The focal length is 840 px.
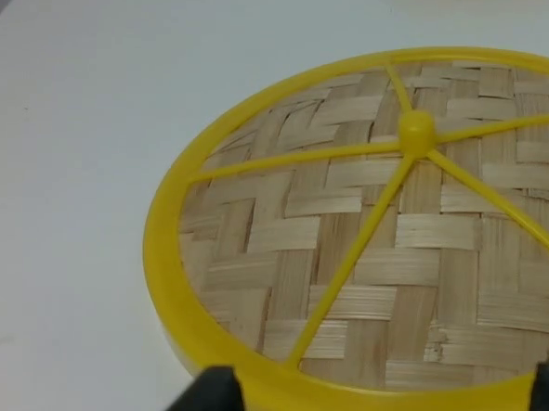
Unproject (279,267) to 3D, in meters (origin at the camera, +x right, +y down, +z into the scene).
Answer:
(0.002, 0.022, 0.295)

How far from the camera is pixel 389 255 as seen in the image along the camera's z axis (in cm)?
28.7

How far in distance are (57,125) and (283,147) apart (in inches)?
4.91

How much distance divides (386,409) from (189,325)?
7.5cm

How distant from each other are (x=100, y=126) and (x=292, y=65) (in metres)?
0.098

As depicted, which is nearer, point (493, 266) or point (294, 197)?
point (493, 266)

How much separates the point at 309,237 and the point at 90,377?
89 mm

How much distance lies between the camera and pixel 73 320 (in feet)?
1.034

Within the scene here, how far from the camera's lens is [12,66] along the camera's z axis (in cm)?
45.5

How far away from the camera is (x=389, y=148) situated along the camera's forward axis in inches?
12.64

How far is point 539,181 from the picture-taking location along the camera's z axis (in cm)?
30.2

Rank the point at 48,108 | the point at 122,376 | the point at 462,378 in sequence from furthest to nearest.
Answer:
1. the point at 48,108
2. the point at 122,376
3. the point at 462,378

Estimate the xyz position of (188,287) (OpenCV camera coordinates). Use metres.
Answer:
(-0.030, 0.029, 0.298)

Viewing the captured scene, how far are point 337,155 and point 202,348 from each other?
9.6 cm

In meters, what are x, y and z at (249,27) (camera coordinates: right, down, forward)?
(-0.013, -0.096, 0.458)

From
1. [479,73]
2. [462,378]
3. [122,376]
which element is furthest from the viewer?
[479,73]

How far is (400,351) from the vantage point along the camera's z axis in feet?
0.859

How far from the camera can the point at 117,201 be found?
362 millimetres

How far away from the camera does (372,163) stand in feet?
1.047

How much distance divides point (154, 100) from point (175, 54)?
0.042 meters

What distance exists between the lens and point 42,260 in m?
0.342

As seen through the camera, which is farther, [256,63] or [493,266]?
[256,63]

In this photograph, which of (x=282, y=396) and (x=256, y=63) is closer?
(x=282, y=396)
